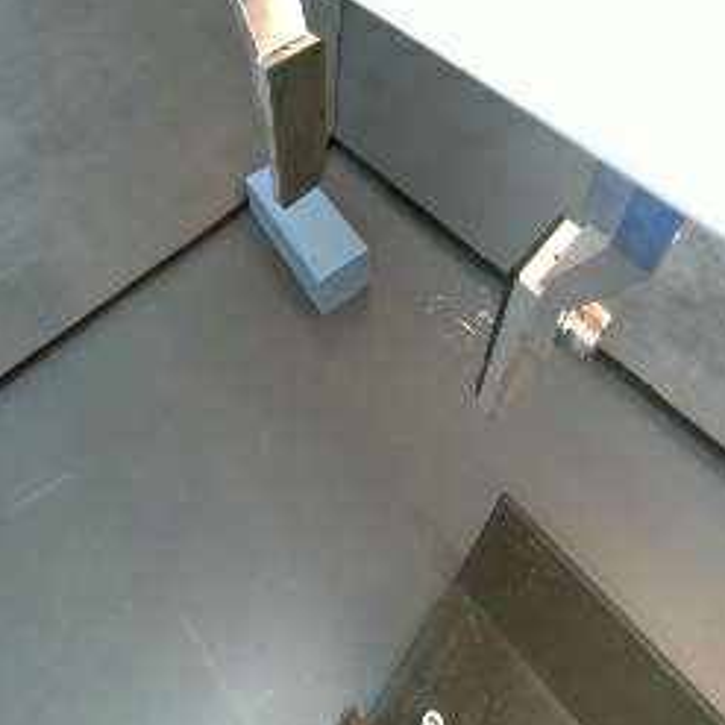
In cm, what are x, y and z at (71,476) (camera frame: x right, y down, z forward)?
(-16.2, 4.8, 25.3)

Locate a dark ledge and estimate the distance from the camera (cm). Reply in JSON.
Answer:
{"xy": [576, 647], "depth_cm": 19.4}

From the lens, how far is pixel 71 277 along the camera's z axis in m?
0.292

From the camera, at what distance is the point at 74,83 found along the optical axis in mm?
288

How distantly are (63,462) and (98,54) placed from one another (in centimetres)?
19.6

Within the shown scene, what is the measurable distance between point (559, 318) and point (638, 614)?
0.569 ft

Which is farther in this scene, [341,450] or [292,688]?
[341,450]

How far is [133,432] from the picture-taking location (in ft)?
0.873

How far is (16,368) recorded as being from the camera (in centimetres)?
28.6

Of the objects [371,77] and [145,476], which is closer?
[145,476]

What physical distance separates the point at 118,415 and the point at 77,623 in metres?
0.089

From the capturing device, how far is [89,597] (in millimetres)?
223

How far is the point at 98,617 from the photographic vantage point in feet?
0.718

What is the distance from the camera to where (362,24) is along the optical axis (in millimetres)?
382

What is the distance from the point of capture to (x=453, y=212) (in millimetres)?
336

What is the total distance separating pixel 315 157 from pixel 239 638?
16.7 cm

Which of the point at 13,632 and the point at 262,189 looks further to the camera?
the point at 262,189

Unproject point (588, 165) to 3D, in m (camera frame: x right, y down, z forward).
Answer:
(0.144, -0.094, 0.292)
